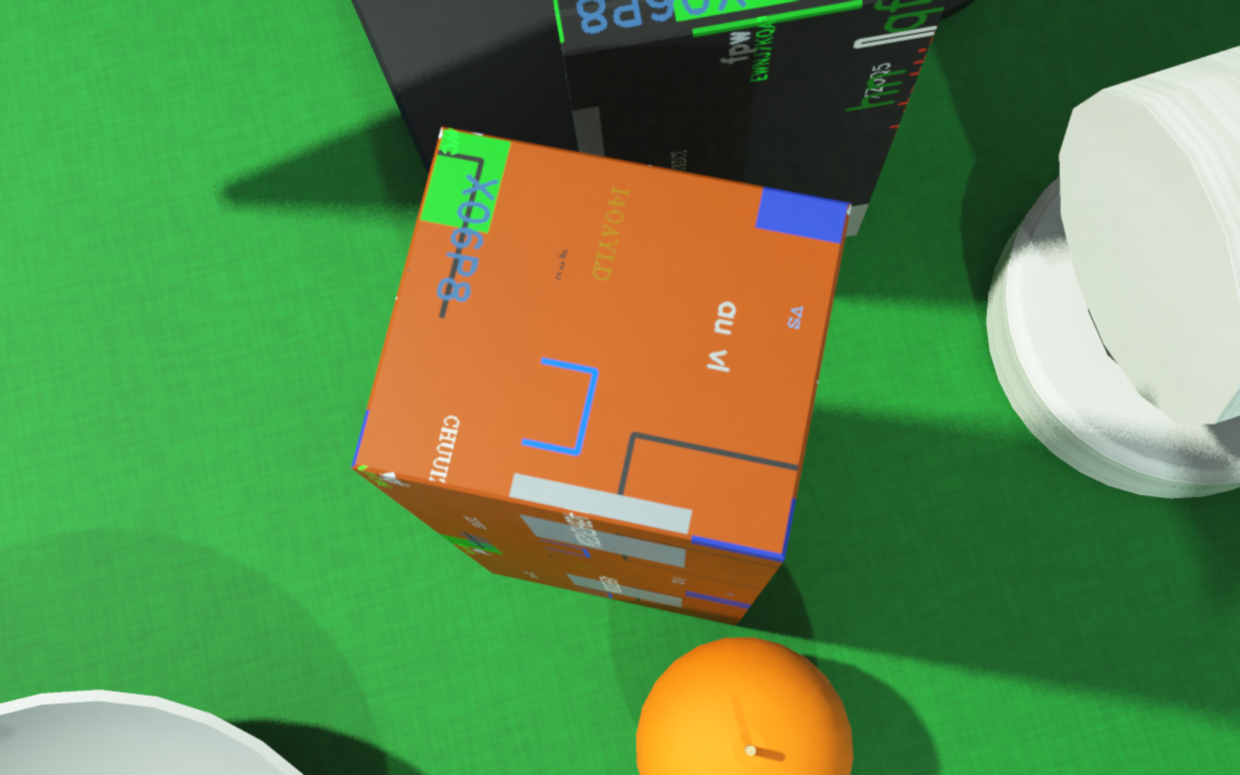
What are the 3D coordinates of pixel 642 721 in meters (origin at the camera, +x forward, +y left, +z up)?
(0.388, -0.007, -0.097)

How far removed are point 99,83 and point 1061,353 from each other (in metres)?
0.35

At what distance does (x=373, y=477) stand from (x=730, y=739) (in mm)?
159

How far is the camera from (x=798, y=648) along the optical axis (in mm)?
428

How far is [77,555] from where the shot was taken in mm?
444

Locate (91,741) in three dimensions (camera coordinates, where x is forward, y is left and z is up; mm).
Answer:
(402, 159, -107)

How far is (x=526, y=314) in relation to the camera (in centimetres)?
25.1

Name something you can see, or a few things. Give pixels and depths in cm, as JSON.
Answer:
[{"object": "box", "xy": [604, 371], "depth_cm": 24.8}]

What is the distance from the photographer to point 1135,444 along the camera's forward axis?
40.4 cm

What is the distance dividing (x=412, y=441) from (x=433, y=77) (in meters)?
0.25

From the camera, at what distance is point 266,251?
1.533ft

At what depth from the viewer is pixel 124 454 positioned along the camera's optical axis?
0.45 m

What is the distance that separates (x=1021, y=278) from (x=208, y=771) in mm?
292

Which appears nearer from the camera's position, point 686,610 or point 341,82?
point 686,610

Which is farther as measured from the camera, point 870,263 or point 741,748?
point 870,263

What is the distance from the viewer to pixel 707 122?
35.0 centimetres

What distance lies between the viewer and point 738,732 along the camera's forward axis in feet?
1.20

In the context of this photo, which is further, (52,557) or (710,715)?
(52,557)
